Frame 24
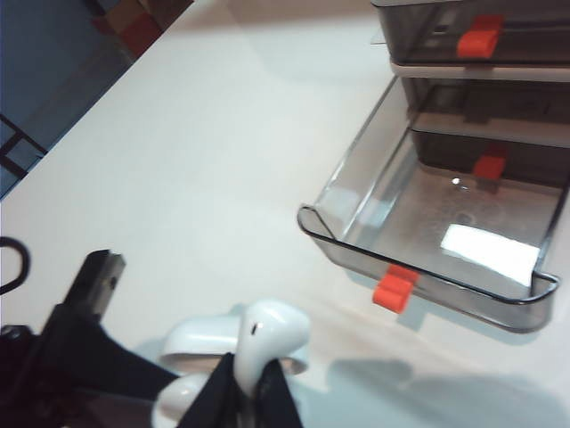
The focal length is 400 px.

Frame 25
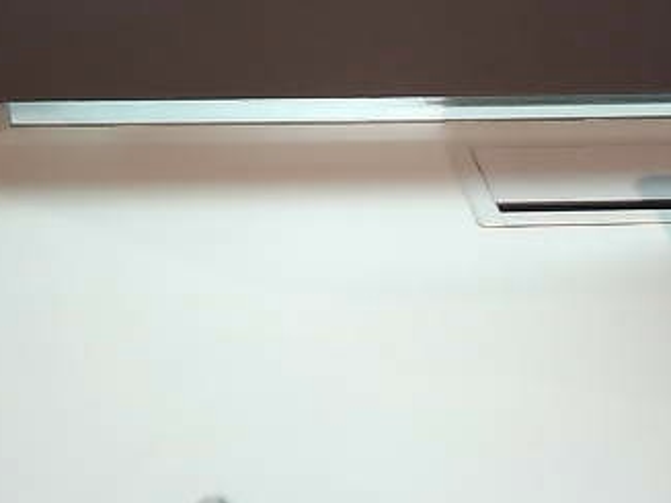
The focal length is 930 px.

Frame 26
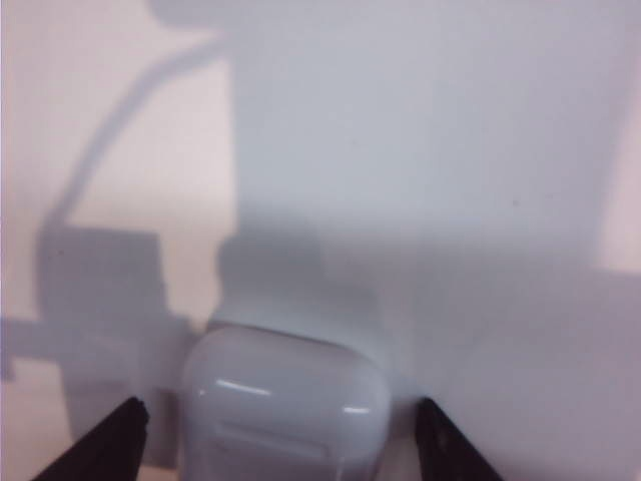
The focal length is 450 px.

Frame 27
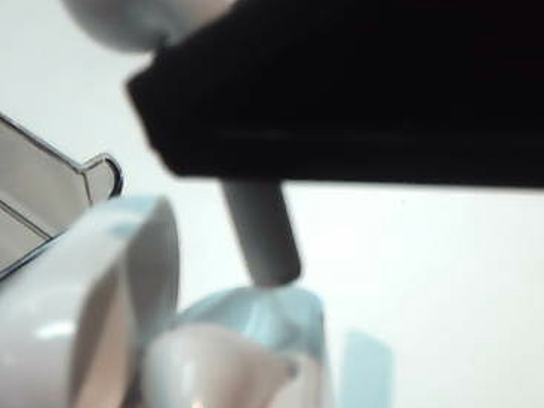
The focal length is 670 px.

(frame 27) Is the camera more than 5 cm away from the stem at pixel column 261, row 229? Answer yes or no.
yes
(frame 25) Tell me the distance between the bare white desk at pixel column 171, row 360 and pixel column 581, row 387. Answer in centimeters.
17.3
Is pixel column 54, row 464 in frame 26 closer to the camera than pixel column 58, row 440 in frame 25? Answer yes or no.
yes
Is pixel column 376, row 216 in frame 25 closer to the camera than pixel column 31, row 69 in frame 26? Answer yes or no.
no
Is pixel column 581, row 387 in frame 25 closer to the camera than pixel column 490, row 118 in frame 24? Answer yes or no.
no
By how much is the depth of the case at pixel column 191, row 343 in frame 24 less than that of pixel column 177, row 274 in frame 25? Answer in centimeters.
34.8
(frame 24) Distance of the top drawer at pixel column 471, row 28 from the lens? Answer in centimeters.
21.1
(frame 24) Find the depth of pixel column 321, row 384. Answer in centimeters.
26.9
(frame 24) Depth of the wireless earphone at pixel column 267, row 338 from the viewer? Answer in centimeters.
9.0
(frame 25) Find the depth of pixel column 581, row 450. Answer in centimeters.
35.5
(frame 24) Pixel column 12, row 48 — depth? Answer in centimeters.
244.0
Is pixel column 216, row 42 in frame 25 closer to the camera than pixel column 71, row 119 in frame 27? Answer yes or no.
no
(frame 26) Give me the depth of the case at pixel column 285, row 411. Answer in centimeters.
8.8
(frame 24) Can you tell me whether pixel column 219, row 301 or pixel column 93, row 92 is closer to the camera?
pixel column 219, row 301
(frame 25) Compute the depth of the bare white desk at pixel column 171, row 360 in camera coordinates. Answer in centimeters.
40.3
